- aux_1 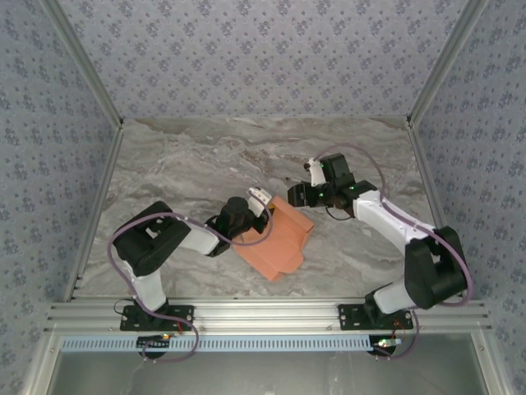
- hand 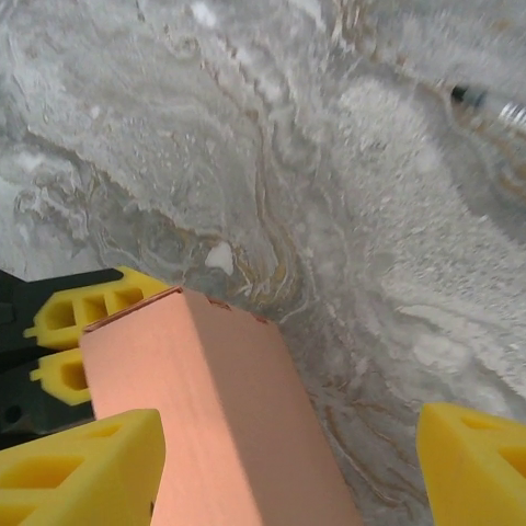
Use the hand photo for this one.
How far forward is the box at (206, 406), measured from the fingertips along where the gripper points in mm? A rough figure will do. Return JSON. {"estimate_mm": 28}
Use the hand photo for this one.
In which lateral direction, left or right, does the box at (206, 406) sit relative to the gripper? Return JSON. {"estimate": "left"}
